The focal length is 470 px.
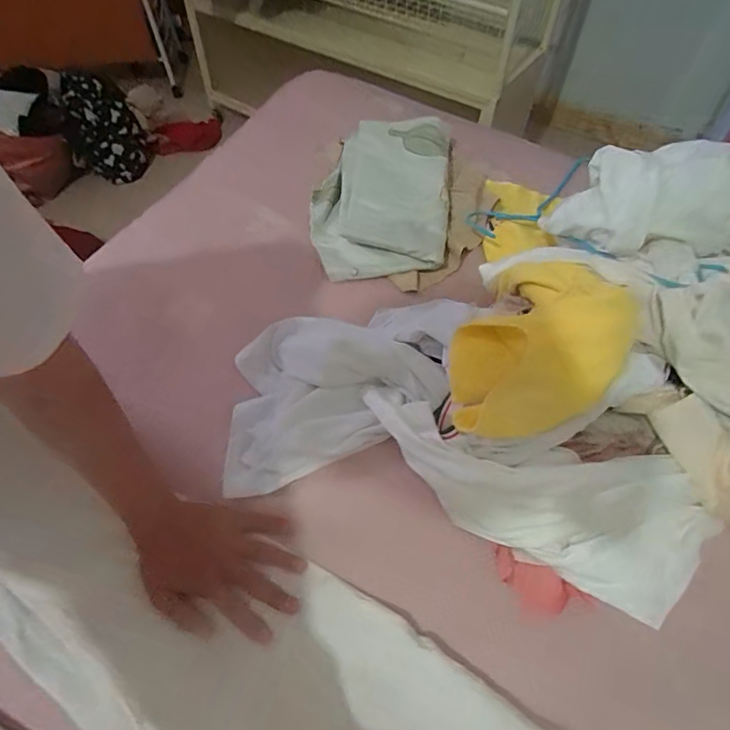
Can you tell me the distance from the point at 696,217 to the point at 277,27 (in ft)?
5.01

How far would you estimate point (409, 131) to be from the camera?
0.73 metres

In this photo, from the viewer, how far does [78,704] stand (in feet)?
1.35

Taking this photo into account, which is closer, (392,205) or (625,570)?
(625,570)

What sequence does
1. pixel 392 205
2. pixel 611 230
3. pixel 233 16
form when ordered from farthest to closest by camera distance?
pixel 233 16
pixel 392 205
pixel 611 230

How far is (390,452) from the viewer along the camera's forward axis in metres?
0.54

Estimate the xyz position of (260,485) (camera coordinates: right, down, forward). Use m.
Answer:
(-0.114, 0.132, 0.514)

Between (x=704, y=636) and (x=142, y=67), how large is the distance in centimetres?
262.0

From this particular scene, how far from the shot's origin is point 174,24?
2.24 m

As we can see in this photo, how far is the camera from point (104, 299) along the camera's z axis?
2.150 ft

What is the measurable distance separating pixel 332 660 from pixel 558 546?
0.767ft

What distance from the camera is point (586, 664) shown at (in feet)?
1.45

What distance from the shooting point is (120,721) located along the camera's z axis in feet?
1.34

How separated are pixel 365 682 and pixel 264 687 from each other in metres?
0.09

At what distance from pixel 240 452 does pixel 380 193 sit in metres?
0.42

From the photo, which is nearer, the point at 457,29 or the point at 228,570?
the point at 228,570

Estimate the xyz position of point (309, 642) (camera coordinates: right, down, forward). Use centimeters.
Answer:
(-5.2, 25.9, 44.0)

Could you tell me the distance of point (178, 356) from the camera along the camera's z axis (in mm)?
667

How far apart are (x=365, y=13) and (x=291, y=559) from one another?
4.945 feet

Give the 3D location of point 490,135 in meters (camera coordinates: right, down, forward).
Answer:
(0.229, -0.419, 0.862)

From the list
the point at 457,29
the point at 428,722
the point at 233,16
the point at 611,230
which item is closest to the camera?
the point at 428,722

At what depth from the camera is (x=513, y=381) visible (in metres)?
0.44
